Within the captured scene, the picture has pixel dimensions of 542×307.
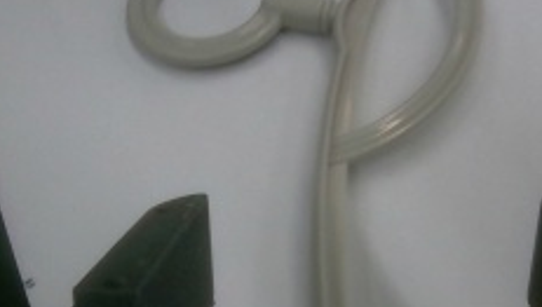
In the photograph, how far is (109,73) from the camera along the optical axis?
199 millimetres

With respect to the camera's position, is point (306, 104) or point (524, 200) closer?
point (524, 200)

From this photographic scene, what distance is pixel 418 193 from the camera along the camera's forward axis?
16.2cm

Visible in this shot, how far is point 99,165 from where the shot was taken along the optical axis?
180mm

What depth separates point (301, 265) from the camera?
0.508ft

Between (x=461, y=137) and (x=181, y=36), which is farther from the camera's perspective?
(x=181, y=36)

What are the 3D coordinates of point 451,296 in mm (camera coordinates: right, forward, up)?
(54, 145, -43)

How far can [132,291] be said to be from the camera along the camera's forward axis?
0.067m

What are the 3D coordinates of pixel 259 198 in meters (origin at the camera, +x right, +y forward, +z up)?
(-0.003, 0.168, -0.015)

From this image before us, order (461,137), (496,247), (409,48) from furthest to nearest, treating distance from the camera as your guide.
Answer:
(409,48) → (461,137) → (496,247)

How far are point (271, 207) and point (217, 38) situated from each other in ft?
0.232

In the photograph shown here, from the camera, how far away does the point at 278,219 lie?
16.3cm

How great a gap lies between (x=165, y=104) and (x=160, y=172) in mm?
27

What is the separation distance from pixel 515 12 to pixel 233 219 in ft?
0.444

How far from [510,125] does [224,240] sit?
105mm

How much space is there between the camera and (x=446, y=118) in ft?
0.574

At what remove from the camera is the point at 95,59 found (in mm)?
203
